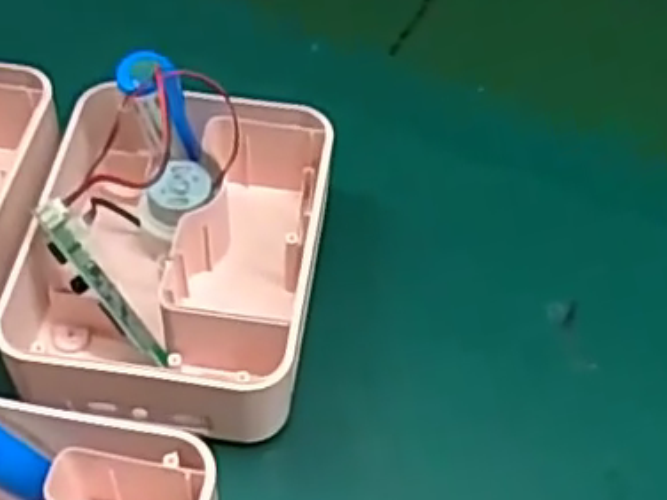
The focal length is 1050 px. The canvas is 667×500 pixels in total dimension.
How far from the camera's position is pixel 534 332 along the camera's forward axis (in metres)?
0.399

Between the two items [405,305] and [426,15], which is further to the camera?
[426,15]

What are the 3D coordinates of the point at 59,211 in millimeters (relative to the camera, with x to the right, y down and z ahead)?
(-90, -13, 347)

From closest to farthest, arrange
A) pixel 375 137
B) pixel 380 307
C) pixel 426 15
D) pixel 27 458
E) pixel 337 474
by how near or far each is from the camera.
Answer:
pixel 27 458 < pixel 337 474 < pixel 380 307 < pixel 375 137 < pixel 426 15

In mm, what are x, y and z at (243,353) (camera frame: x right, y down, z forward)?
(-32, 37, 375)

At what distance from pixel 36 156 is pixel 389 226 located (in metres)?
0.139

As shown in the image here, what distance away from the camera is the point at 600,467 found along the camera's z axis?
0.366m

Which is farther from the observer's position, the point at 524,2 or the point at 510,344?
the point at 524,2

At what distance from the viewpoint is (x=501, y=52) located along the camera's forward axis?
50.6cm

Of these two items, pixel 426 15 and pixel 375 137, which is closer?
pixel 375 137

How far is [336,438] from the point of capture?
1.216 feet

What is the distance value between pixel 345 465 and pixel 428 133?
0.540ft

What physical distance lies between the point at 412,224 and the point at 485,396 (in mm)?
82

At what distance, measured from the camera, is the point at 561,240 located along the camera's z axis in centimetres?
43.1

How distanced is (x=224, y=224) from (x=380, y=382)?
0.087m

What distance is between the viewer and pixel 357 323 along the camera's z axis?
0.395 metres

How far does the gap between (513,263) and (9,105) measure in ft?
0.677

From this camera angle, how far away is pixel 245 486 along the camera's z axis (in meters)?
0.357

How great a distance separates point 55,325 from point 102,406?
4.2 centimetres

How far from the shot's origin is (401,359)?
389mm

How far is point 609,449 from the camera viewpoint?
0.370 metres

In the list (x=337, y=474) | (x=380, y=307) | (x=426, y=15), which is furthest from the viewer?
(x=426, y=15)

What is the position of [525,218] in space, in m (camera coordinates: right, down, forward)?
(0.080, -0.013, 0.434)
